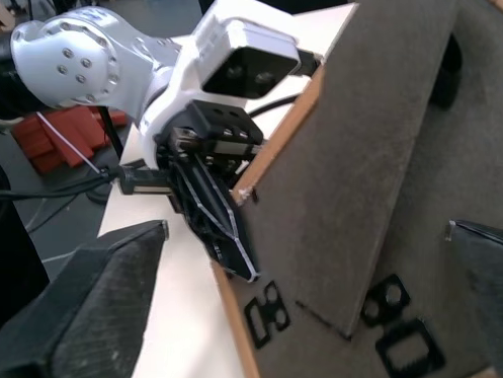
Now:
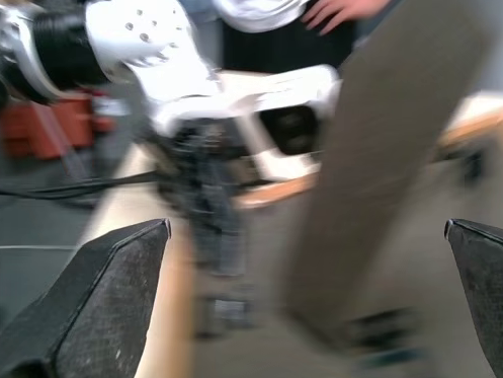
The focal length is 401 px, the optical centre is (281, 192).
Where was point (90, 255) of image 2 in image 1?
on the gripper
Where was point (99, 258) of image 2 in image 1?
on the gripper
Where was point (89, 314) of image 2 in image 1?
on the gripper
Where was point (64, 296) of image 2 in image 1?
on the gripper
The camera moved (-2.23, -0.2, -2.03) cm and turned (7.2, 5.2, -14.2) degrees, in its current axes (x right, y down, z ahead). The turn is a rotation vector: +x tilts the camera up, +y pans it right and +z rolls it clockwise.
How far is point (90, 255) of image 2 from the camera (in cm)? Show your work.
Match in image 1: it moves with the camera, so can't triangulate
Depth ≈ 7.3 cm
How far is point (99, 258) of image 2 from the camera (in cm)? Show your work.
Match in image 1: it moves with the camera, so can't triangulate
Depth ≈ 7.2 cm
